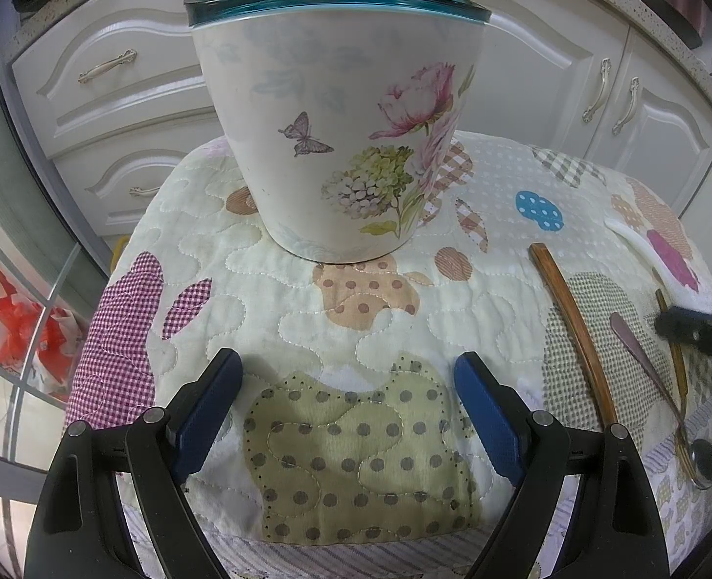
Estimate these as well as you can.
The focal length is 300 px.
How distant is the spot at pixel (280, 353) from the spot at pixel (425, 164)? (Unit: inches)
3.7 in

please estimate depth for the long wooden stick at pixel (572, 327)
(Unit: inches)
4.8 in

Tell me which of the spot at pixel (469, 202) and the spot at pixel (90, 298) sits nearer to the lens.
The spot at pixel (469, 202)

